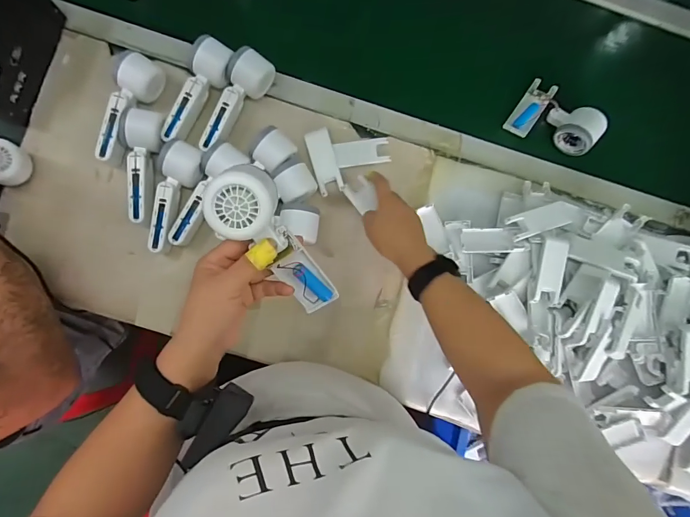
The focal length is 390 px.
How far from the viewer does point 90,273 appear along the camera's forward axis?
22.70 inches

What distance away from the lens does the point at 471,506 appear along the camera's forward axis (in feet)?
0.773

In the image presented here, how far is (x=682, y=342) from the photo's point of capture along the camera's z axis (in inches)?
23.28

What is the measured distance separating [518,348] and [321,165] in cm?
37.9

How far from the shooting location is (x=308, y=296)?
401mm

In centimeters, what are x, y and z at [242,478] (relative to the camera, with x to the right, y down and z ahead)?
(-6.4, 13.5, 23.8)

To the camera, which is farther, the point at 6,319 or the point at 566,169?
the point at 566,169

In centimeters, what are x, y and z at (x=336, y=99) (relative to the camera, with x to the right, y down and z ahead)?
(-1.4, -25.3, 62.1)

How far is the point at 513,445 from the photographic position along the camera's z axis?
31.3 cm

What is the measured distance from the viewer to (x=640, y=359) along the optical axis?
0.612m

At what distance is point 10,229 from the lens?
0.553m

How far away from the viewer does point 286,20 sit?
2.053ft

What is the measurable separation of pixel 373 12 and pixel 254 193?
43.5cm

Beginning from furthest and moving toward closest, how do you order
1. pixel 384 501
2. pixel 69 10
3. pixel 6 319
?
pixel 69 10
pixel 6 319
pixel 384 501

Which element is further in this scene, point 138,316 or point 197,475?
point 138,316

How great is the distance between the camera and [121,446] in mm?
314

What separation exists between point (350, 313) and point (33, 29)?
610 mm

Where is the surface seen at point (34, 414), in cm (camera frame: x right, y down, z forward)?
(-37.0, 18.6, 44.4)

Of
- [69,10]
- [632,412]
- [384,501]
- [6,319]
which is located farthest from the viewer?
[632,412]

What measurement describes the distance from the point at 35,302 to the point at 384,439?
46.9cm

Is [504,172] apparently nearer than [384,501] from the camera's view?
No

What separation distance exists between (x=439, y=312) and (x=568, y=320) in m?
0.258

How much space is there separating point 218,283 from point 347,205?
1.033 ft
